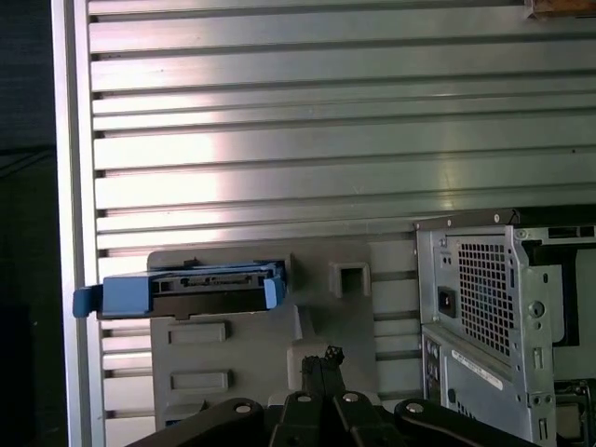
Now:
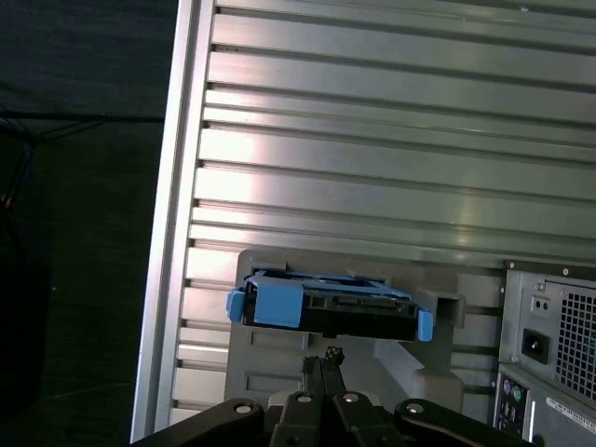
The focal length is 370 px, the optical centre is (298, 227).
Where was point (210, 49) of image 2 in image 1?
[91, 59]
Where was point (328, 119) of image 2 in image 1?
[218, 110]
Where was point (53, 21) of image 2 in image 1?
out of view
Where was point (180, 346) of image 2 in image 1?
[105, 357]
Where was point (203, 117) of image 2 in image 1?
[94, 128]
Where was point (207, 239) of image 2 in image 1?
[116, 248]
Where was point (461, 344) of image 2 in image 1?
[383, 312]
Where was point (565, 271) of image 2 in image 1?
[449, 222]
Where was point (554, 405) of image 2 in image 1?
[456, 356]
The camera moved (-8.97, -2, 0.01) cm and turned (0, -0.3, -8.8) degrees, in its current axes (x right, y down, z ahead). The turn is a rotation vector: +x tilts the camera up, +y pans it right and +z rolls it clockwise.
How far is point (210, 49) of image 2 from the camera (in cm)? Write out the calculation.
Match in image 1: (91, 59)
Lens distortion: small
Without the rotation = (91, 59) rotated by (0, 0.3, 8.8) degrees = (122, 30)
Disparity in x = 122 - 210 = -88 px
Pixels from centre = 122 - 298 = -176 px
Depth = (focal length · move right - pixels from centre · move ahead) / disparity = (370 · (-8.97) - (-176) · 0.01) / (-88) = (-3318.9 - (-1.76)) / (-88) = -3317.14 / (-88) = 37.7 cm
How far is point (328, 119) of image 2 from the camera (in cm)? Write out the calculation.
Match in image 1: (218, 110)
Lens distortion: small
Without the rotation = (218, 110) rotated by (0, 0.3, 8.8) degrees = (239, 99)
Disparity in x = 239 - 328 = -89 px
Pixels from centre = 239 - 298 = -59 px
Depth = (focal length · move right - pixels from centre · move ahead) / disparity = (370 · (-8.97) - (-59) · 0.01) / (-89) = (-3318.9 - (-0.59)) / (-89) = -3318.31 / (-89) = 37.3 cm
